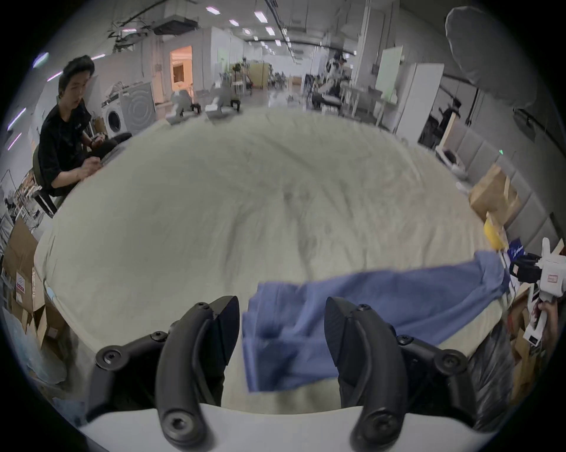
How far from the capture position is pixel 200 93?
14.257 feet

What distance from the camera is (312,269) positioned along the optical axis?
0.663 feet

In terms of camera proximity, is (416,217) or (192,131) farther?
(192,131)

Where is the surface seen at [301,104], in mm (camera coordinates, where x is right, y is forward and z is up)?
(469, 3461, 3072)

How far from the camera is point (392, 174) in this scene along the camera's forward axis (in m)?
0.404

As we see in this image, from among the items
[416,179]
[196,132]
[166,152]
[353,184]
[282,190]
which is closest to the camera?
[282,190]

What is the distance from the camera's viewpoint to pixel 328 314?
4.08 inches

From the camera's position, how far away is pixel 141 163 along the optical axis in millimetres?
338

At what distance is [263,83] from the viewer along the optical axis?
181.82 inches

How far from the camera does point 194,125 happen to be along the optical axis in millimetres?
540

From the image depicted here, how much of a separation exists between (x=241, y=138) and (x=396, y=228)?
0.455 metres

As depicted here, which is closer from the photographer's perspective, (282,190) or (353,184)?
(282,190)

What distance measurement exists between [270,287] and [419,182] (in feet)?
1.835

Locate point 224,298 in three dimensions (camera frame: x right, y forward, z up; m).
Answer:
(-0.039, 0.101, -0.048)

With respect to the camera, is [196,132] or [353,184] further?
[196,132]

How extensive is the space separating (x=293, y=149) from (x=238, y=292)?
0.372 m

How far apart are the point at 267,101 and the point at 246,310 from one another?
4.691m

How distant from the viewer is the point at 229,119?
0.586 m

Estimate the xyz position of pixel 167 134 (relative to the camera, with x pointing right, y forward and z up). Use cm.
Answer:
(-44.6, 48.2, 35.7)

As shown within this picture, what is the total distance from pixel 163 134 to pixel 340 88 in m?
4.151

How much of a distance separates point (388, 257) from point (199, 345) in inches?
10.22

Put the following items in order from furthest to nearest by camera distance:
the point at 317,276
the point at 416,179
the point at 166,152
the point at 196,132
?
1. the point at 196,132
2. the point at 416,179
3. the point at 166,152
4. the point at 317,276

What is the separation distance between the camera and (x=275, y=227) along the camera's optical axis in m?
0.238
